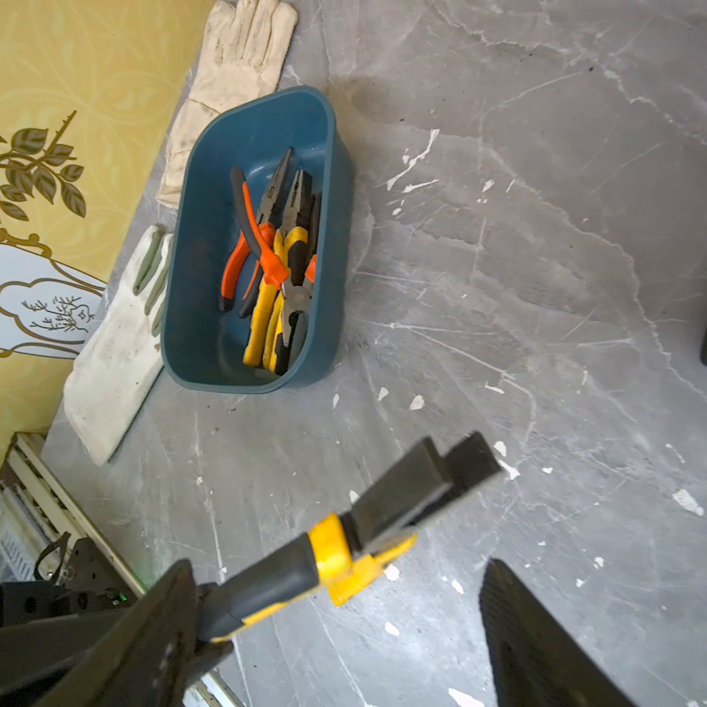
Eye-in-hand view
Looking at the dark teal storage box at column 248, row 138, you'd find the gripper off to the right in this shot.
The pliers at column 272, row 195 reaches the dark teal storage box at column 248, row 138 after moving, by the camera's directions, 2.3 cm to the left, 5.2 cm up and 0.2 cm forward.
